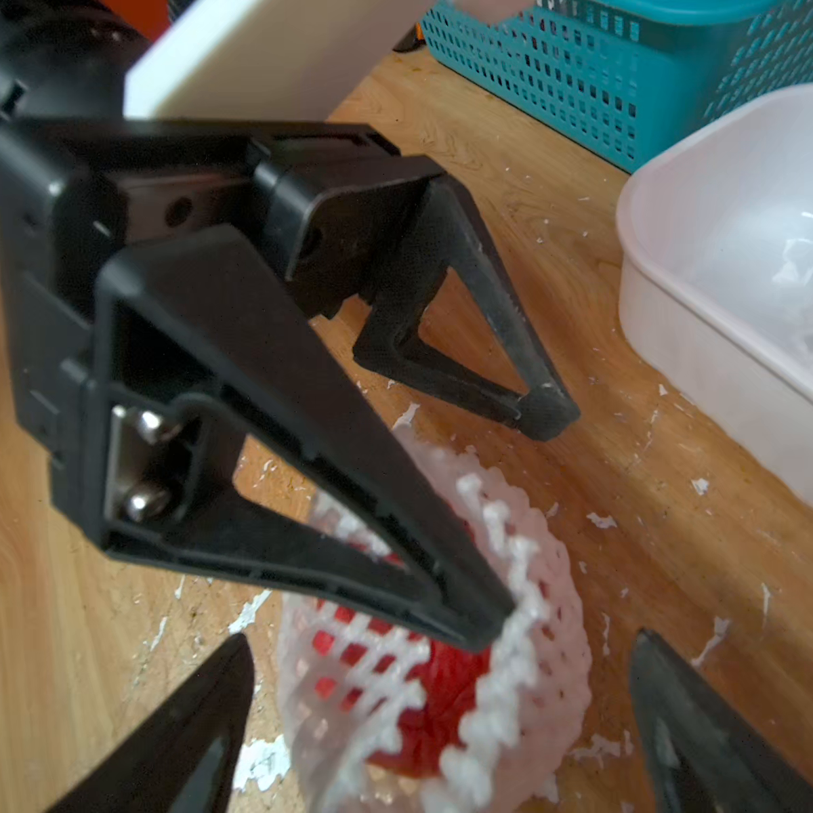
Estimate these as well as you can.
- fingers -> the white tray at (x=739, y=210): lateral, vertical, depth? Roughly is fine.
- 17 cm right; 6 cm up; 21 cm forward
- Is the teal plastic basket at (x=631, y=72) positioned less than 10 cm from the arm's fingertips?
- no
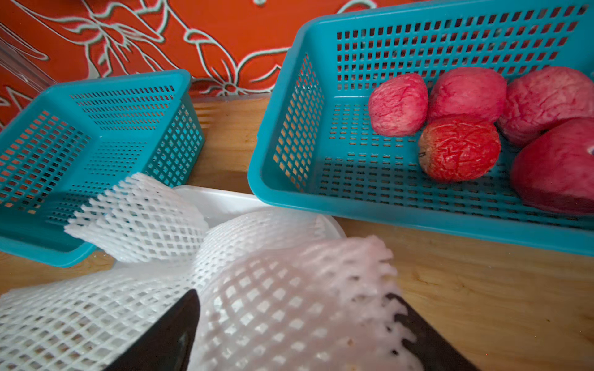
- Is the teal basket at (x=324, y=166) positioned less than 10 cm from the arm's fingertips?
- no
